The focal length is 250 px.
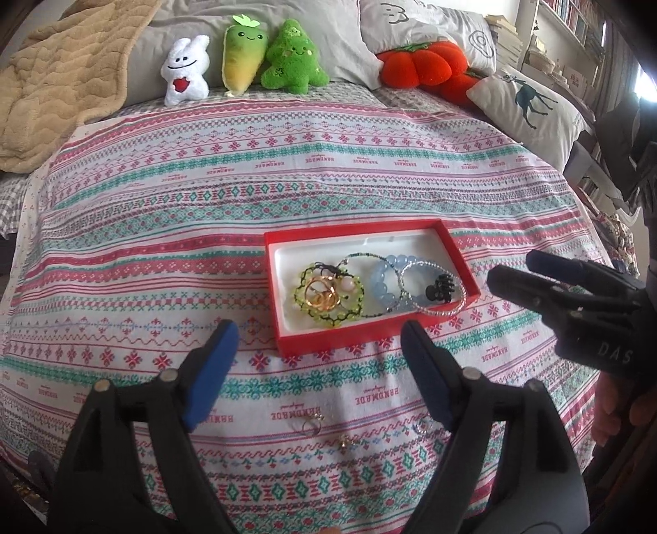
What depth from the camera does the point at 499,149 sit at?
1.245ft

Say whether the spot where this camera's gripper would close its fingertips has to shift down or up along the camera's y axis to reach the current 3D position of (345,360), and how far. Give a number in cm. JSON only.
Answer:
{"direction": "down", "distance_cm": 5.4}

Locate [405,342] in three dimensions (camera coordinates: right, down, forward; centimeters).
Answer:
(4.1, 4.0, 11.0)

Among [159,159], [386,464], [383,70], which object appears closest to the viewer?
[386,464]

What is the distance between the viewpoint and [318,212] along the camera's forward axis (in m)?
0.28

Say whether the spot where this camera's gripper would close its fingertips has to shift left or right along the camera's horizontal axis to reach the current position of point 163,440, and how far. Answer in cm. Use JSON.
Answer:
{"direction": "left", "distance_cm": 4.1}

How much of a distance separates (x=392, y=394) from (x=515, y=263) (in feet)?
0.87

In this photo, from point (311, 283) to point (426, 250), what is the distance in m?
0.12

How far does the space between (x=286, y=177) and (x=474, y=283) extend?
0.833ft

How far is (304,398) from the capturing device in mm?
185

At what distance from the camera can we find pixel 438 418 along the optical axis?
0.07 metres

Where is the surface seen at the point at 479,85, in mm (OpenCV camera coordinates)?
(527, -566, 549)

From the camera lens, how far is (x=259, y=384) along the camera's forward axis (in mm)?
187

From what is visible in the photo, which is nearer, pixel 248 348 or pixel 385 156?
pixel 248 348

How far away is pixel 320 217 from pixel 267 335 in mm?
142

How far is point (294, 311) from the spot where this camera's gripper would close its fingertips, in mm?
62

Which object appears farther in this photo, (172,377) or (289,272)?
(289,272)

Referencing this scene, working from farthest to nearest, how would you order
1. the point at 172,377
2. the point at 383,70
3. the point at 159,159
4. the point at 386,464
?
the point at 383,70 > the point at 159,159 > the point at 386,464 > the point at 172,377

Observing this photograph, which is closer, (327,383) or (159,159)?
(327,383)

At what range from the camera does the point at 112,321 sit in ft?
0.57

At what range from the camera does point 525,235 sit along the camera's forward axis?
327 millimetres

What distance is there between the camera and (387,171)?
0.36 metres

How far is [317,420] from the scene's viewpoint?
6.86 inches

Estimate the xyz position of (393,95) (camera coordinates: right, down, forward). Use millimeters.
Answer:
(232, -496, 627)

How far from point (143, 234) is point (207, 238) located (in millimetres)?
89

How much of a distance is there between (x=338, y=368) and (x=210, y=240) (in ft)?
0.58

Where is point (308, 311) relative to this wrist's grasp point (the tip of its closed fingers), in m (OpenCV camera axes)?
(-0.007, 0.005, 0.056)
